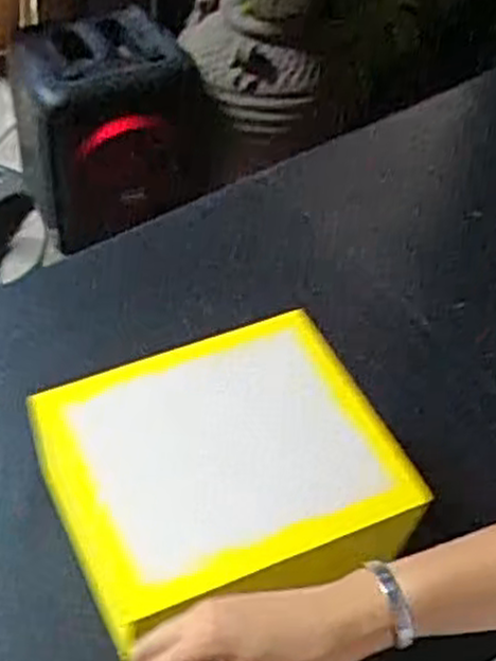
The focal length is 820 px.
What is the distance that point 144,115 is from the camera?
1.40 meters

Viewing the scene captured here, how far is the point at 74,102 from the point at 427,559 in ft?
3.45

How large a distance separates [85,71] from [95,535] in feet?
3.06

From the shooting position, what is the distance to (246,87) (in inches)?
60.76

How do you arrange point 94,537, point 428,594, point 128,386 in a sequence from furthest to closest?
1. point 128,386
2. point 94,537
3. point 428,594

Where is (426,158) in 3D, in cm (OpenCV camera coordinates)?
(18.8, -17.8, 94.0)

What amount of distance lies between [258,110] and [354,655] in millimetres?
1257

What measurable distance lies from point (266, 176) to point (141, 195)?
60.7 centimetres

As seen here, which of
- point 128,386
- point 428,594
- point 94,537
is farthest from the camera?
point 128,386

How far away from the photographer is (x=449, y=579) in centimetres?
46.3

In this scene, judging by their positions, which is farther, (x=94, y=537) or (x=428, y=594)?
(x=94, y=537)

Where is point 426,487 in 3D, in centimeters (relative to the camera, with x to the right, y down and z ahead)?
(13.8, 12.3, 63.6)

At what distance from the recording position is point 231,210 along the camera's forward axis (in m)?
1.01

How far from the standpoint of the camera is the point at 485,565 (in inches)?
18.33

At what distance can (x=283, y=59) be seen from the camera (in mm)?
1536

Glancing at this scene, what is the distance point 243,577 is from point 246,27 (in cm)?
115.0

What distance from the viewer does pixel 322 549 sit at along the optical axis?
0.61 meters

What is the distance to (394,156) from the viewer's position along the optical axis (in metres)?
0.96

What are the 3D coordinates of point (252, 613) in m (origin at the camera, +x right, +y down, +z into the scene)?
(0.003, 0.165, 0.460)

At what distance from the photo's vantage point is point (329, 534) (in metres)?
0.61

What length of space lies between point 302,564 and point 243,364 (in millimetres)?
191

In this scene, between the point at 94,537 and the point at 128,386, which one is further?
the point at 128,386
